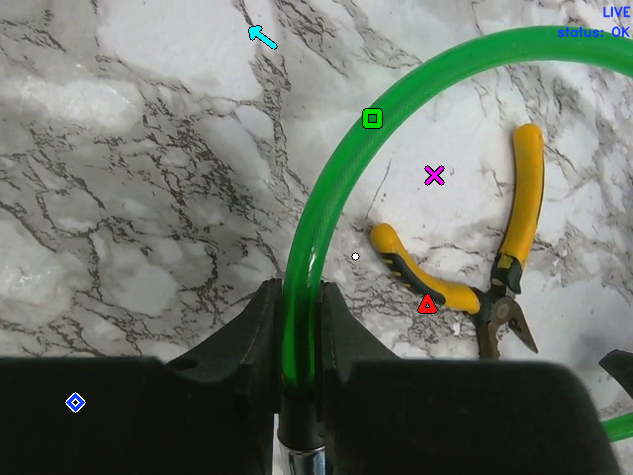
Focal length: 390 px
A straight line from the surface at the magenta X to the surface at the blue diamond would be 19.2 cm long.
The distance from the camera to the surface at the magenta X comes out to 20.0 cm.
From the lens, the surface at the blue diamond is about 3.2 cm away.
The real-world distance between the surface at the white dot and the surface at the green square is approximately 8.5 cm.
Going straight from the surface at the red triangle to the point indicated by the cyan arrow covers 16.1 cm.
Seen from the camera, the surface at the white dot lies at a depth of 19.2 cm.
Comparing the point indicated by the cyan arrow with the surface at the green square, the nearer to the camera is the surface at the green square.
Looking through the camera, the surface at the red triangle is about 21.8 cm away.
